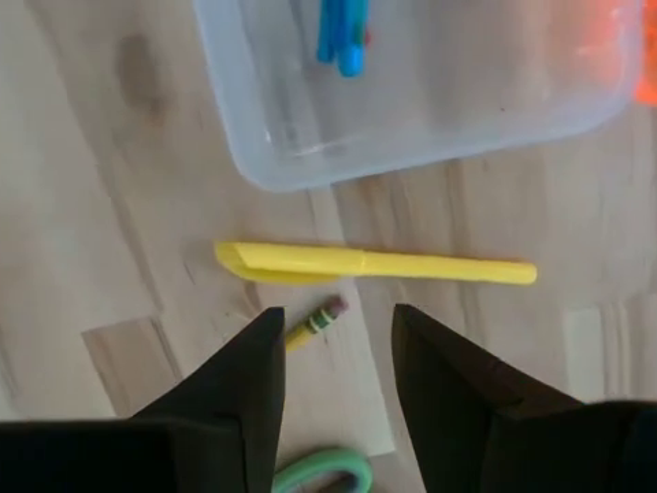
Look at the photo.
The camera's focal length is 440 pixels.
Q1. in the cam frame, jaws up or down toward the pencil located at (314, 325)
A1. I'd say down.

Q2. How far in front of the tool tip does the yellow pen located at (375, 263) sit along the gripper's pointing direction, ignoring sideways offset, in millimeters?
A2. Approx. 79 mm.

Q3. Horizontal alignment with the yellow pen located at (375, 263) requires moving which way, left or right?
A3. Pretty sure it's right.

Q4. In the approach direction, what's the distance between the fingertips and the pencil located at (314, 325), in millimeters?
A4. I'd say 79 mm.

